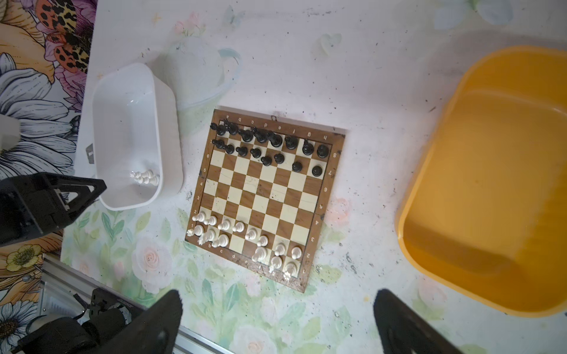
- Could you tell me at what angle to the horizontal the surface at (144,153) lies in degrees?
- 0 deg
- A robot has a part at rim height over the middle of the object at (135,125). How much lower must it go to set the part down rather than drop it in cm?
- 6.2 centimetres
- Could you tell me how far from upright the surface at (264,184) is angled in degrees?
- 90 deg
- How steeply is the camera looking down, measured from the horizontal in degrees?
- 74 deg
